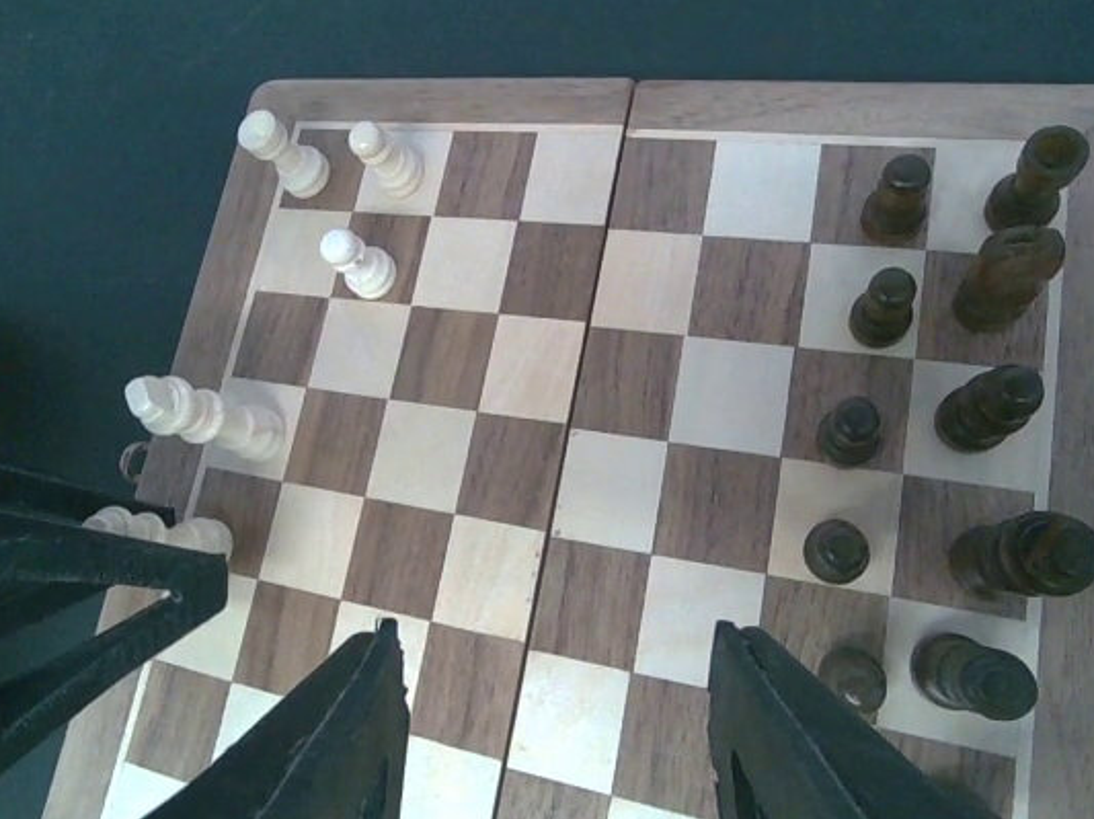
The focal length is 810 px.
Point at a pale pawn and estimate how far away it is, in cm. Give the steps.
Location: (302, 167)
Edge pixels: (247, 115), (321, 189)
Span in pixels = √((321 − 247)² + (189 − 115)²) = 105 px
Physical span ≈ 3.3 cm
Distance from the camera = focal length × physical span ÷ span in pixels = 810 × 3.3 ÷ 105 = 25.5 cm
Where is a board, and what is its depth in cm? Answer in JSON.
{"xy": [553, 464], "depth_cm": 22.6}
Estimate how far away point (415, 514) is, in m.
0.23
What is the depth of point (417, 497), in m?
0.24
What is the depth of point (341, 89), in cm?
28.3
